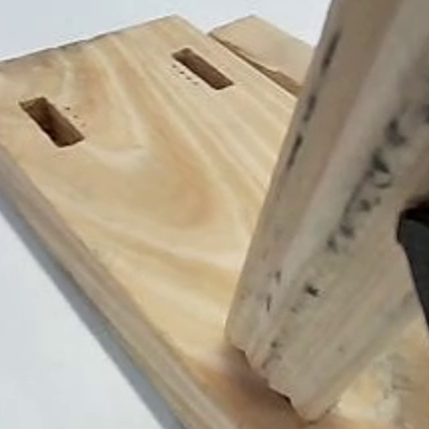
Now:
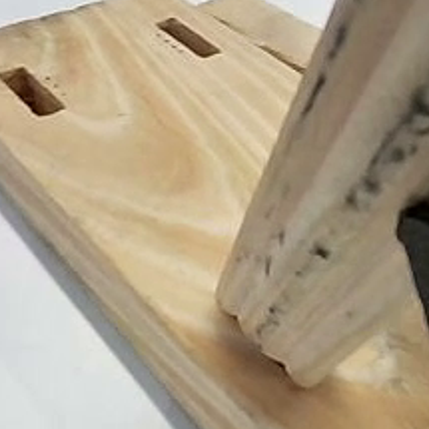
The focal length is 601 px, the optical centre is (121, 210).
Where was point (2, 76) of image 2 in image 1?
[24, 106]
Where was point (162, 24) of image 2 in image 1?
[178, 55]
